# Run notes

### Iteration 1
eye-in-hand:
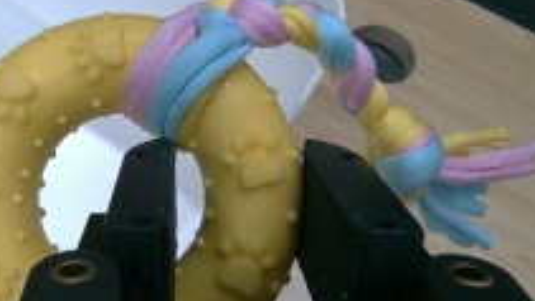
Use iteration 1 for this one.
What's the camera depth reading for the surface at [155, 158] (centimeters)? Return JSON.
{"result_cm": 9.3}
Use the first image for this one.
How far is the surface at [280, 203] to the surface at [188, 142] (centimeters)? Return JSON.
{"result_cm": 2.0}

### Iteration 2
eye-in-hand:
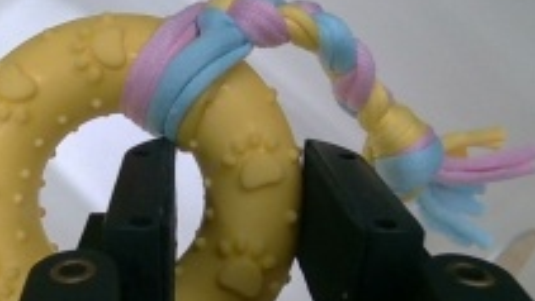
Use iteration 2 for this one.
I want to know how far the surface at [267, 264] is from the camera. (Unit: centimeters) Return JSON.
{"result_cm": 9.5}
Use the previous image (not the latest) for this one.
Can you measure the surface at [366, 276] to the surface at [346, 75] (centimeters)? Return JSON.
{"result_cm": 4.4}
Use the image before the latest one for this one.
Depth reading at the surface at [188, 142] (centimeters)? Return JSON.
{"result_cm": 9.9}
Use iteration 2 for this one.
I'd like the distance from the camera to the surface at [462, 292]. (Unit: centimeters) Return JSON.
{"result_cm": 7.0}
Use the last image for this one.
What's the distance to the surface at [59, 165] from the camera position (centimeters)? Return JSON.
{"result_cm": 25.7}
